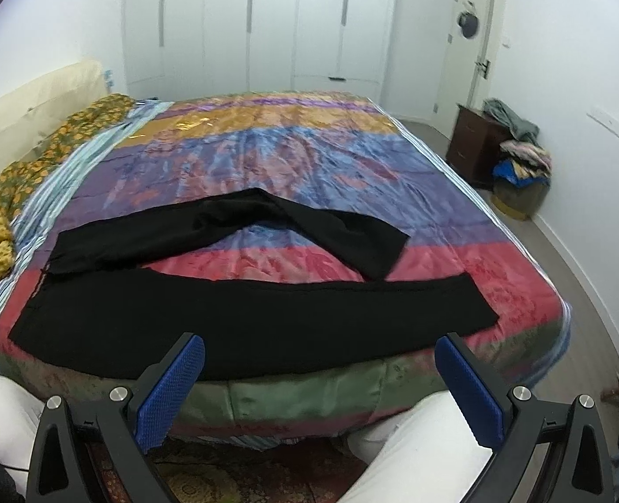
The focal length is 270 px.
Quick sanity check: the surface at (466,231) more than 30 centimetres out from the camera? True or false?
True
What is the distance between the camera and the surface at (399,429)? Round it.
That's 26 centimetres.
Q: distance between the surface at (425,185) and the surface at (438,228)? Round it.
They're about 19 centimetres apart.
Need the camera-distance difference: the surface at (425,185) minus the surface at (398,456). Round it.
It's 48 centimetres deeper.
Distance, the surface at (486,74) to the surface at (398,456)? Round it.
It comes to 275 centimetres.
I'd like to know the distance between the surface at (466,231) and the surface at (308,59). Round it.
Straight line: 207 centimetres.
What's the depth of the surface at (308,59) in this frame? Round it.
It's roughly 186 centimetres from the lens.
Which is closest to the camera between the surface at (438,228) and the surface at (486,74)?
Pretty sure it's the surface at (438,228).
